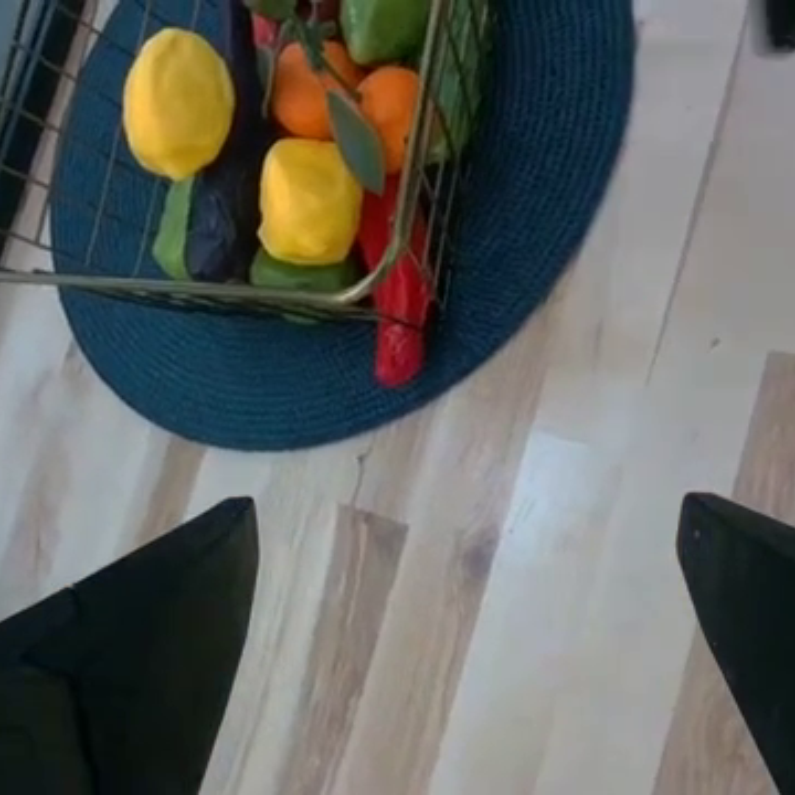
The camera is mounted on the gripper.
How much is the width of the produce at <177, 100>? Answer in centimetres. My estimate is 4.9 centimetres.
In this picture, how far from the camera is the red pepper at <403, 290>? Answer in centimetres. I'd say 32.8 centimetres.
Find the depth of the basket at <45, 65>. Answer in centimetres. 51.0 centimetres.
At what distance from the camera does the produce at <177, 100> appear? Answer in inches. The depth is 12.7 inches.
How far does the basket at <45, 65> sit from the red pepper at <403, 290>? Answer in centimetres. Roughly 36.9 centimetres in a straight line.
